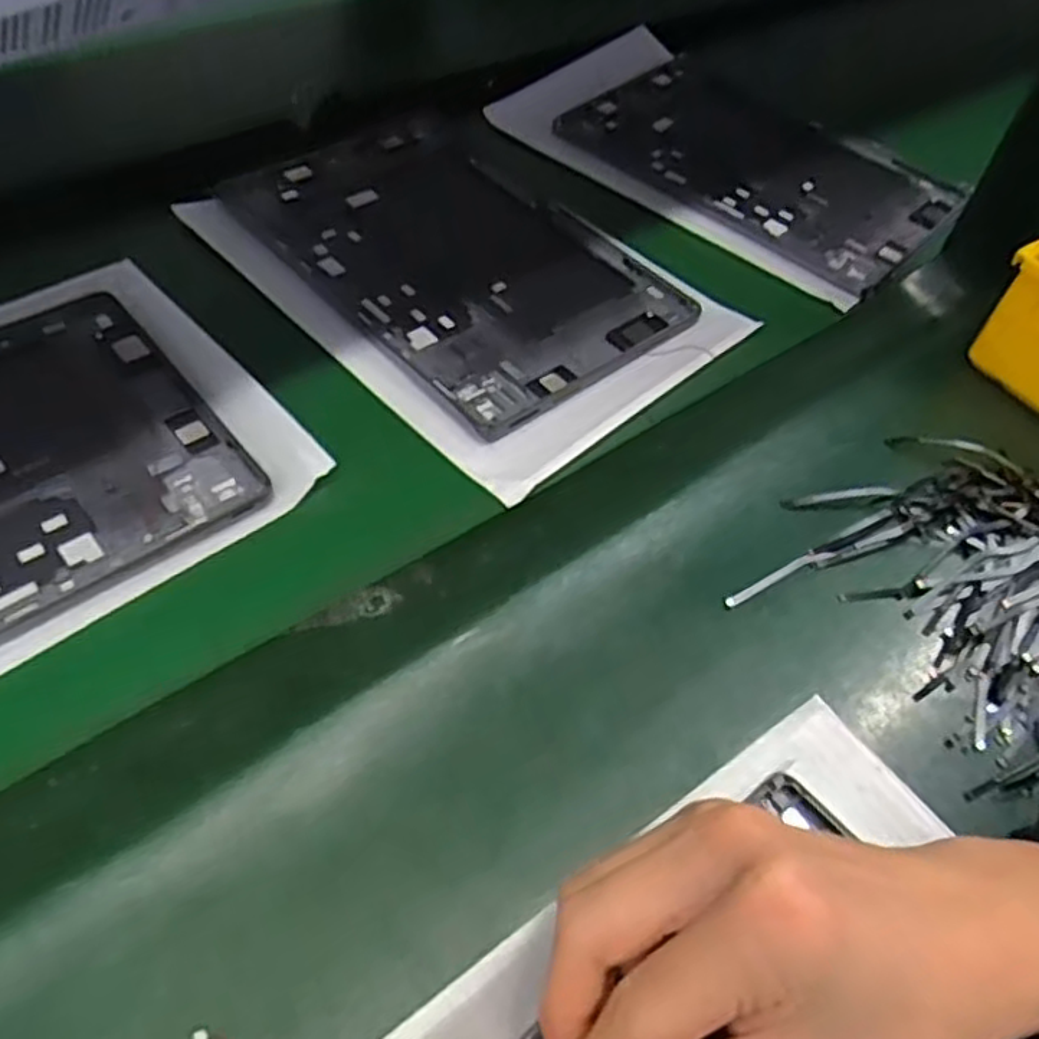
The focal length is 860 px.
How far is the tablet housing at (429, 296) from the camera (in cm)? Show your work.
Edge pixels: (217, 192), (699, 311)
Actual span: about 29.2 cm
Span in the image = sqrt((699 - 217)^2 + (311 - 192)^2) = 496 px
Depth = focal length * actual span / span in the image = 860 * 29.2 / 496 = 50.6 cm
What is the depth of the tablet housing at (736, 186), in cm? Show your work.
Edge pixels: (601, 93), (917, 250)
Actual span: about 24.8 cm
Span in the image = sqrt((917 - 601)^2 + (250 - 93)^2) = 353 px
Depth = focal length * actual span / span in the image = 860 * 24.8 / 353 = 60.4 cm
